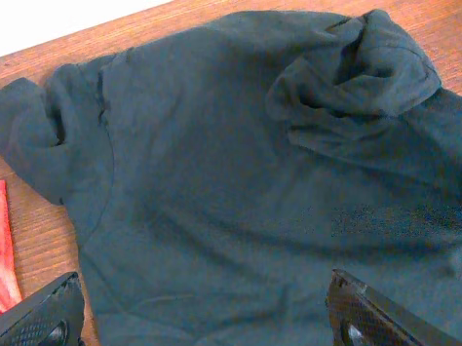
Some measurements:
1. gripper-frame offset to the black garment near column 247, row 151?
right by 40 millimetres, then down by 46 millimetres, then forward by 227 millimetres
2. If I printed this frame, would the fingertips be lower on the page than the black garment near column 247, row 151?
yes
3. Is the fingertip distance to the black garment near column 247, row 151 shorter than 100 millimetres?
no
